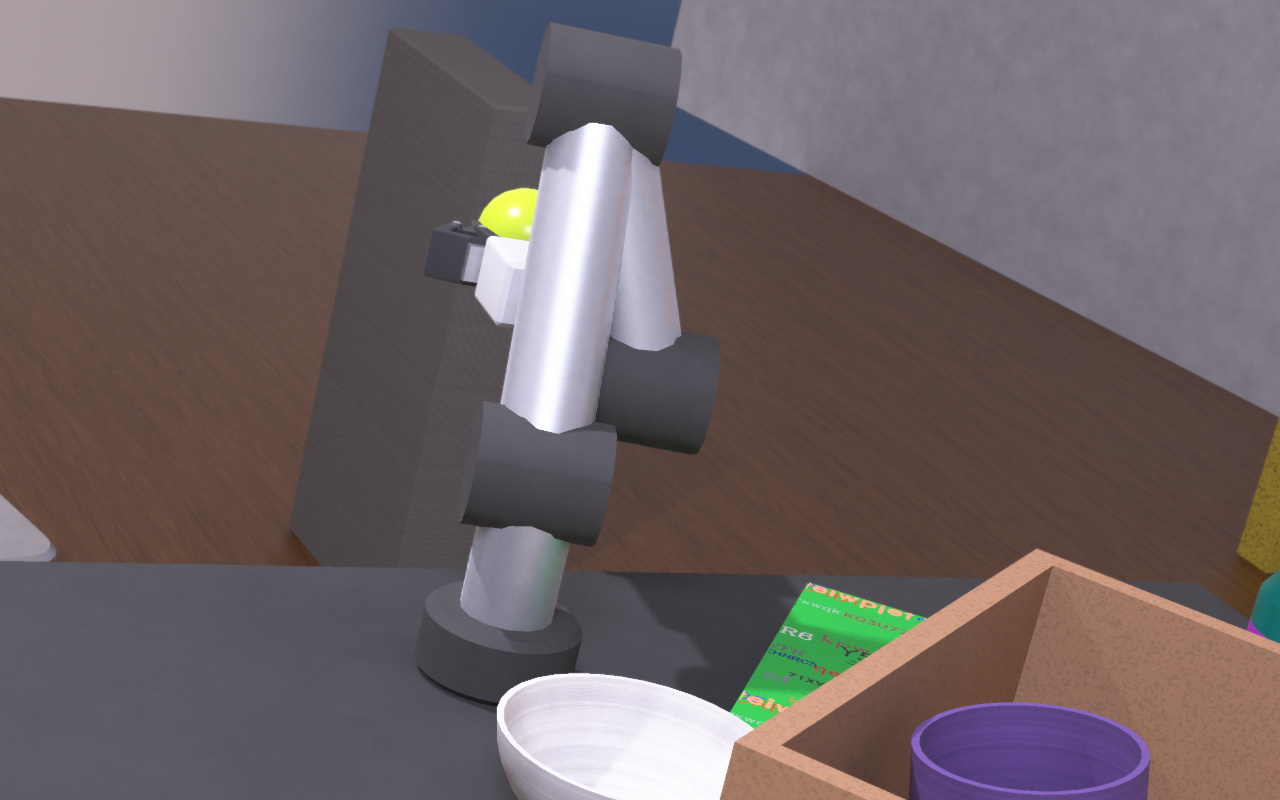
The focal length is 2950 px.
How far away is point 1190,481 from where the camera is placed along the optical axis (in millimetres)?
4964

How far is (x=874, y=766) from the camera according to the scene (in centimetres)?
113.8

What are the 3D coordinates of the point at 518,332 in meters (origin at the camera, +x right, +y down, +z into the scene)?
(-0.058, -0.032, 1.412)

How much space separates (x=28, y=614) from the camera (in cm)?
139.4

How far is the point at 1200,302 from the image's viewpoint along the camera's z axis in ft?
18.37

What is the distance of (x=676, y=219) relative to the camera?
229.42 inches

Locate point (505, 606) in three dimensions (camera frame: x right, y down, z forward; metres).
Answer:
(-0.064, 0.099, 1.412)

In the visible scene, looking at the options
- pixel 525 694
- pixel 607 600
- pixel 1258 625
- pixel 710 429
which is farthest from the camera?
pixel 710 429

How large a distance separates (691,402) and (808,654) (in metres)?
0.15

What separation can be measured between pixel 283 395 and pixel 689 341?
2.96 m

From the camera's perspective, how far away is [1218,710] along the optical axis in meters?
1.25

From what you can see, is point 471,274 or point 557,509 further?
point 471,274

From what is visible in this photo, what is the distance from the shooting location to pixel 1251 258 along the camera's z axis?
550.1 cm

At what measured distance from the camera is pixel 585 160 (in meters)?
1.41

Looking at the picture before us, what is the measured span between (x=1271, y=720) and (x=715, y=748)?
25.7 cm

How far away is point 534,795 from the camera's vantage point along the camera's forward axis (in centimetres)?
126.2

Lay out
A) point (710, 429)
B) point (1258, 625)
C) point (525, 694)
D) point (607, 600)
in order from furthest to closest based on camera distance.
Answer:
point (710, 429)
point (607, 600)
point (1258, 625)
point (525, 694)

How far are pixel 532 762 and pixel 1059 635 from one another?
0.23 metres

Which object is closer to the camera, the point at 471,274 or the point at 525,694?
the point at 525,694

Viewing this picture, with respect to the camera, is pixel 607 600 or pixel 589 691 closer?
pixel 589 691

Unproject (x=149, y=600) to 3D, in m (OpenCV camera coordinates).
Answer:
(-0.239, 0.098, 1.440)

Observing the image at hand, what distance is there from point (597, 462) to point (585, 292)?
0.269ft

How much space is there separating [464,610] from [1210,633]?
37.4 centimetres
